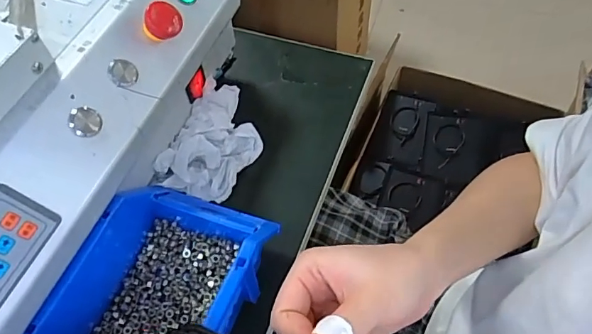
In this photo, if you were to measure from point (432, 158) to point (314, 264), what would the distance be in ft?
2.578

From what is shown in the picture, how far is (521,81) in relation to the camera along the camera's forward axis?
188.5 centimetres

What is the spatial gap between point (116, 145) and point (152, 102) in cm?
4.5

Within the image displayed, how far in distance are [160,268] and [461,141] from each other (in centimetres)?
80.1

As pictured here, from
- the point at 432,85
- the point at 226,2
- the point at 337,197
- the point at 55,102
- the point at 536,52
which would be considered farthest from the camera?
the point at 536,52

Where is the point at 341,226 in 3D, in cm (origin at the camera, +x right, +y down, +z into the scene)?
(5.6, 7.2, 56.6)

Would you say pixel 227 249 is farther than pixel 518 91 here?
No

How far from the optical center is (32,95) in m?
0.317

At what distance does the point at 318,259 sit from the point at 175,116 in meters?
0.225

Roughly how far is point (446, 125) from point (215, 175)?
734mm

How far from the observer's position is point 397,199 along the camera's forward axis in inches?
38.82

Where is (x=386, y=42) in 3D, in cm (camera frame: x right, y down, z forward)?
(34.9, -47.8, 179.9)

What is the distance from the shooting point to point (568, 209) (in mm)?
354

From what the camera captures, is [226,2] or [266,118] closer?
[226,2]

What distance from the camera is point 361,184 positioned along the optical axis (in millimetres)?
1002

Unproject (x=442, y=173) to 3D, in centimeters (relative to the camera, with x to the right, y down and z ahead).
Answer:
(31.3, 1.4, 99.4)

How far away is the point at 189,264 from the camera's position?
39.6 cm

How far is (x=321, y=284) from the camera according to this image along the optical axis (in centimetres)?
28.6

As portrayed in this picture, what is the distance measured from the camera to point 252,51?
21.67 inches

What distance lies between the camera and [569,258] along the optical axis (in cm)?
32.5

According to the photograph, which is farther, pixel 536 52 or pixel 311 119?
pixel 536 52

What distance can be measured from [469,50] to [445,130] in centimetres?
95.8

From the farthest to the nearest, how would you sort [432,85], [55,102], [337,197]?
[432,85] → [337,197] → [55,102]
